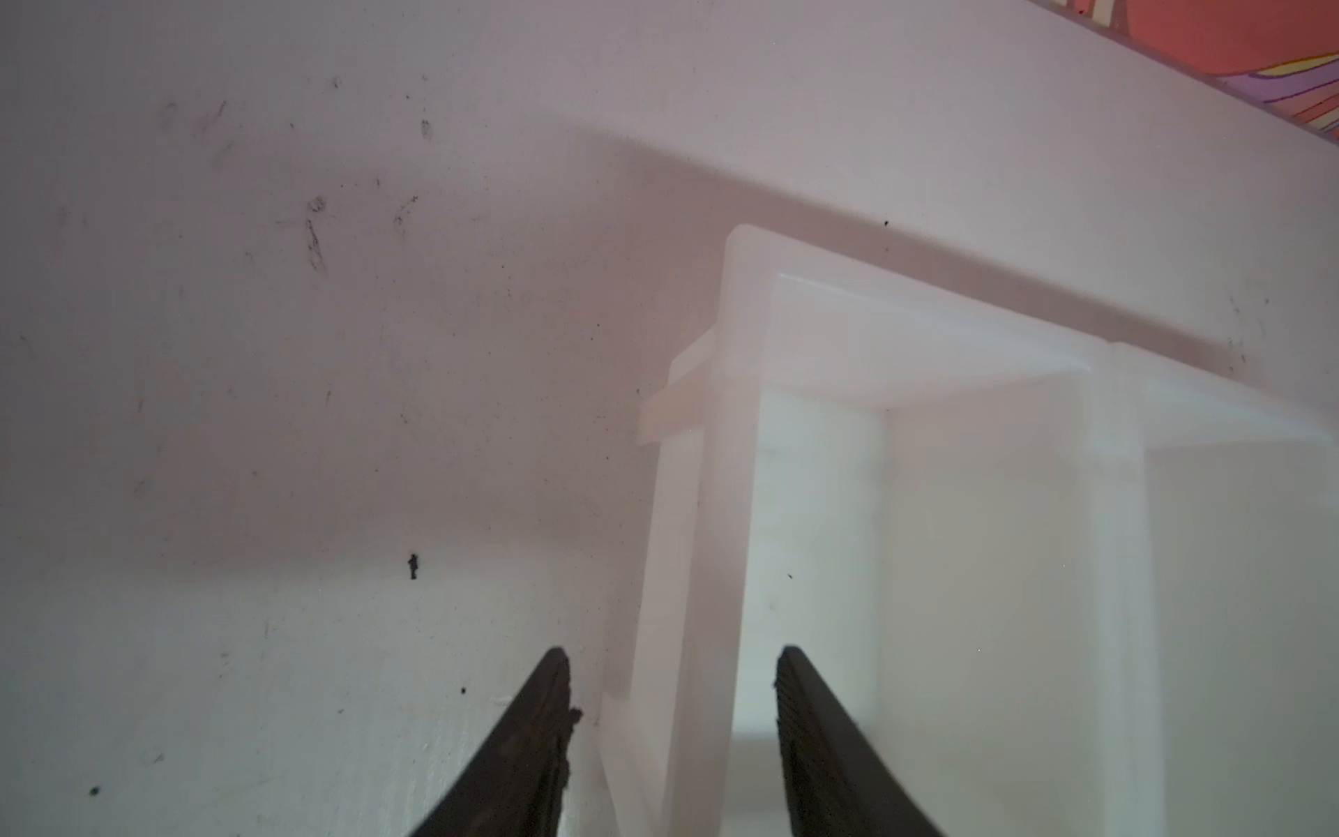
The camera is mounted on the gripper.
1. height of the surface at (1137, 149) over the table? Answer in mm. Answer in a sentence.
Its height is 0 mm.
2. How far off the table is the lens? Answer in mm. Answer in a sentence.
It's 167 mm up.
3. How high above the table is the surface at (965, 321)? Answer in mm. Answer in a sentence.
It's 74 mm up.
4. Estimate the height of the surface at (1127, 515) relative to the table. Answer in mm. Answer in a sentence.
It's 68 mm up.
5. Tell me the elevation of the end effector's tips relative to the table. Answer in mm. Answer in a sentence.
The drop is 71 mm.
